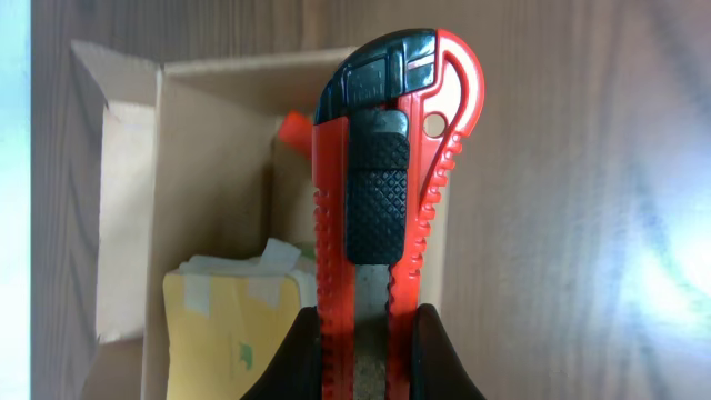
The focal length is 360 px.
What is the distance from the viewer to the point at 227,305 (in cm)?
16.9

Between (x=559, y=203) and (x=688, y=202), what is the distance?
5.9cm

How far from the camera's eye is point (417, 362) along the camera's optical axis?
66 millimetres

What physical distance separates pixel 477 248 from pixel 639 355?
0.323 feet

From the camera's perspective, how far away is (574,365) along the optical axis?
20.1 centimetres

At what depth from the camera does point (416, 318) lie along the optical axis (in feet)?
0.270

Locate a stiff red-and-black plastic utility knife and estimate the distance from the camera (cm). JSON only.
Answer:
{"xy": [382, 167], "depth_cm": 7.4}

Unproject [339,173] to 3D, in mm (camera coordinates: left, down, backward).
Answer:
(4, -6, -77)

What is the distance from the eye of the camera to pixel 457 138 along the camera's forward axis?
79 millimetres

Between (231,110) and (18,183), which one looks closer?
(231,110)

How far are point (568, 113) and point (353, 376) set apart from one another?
0.629ft

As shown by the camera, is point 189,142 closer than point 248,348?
No

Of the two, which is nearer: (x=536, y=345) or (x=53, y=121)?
(x=536, y=345)

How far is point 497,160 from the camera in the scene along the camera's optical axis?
217 millimetres

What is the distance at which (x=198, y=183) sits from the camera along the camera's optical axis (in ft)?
0.706

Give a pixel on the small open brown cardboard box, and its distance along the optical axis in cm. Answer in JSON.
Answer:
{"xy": [211, 145], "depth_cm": 22.1}

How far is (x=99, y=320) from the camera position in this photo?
0.291 m

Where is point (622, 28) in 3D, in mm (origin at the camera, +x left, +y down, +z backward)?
(-144, -94, -195)

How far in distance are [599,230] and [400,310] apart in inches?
6.68
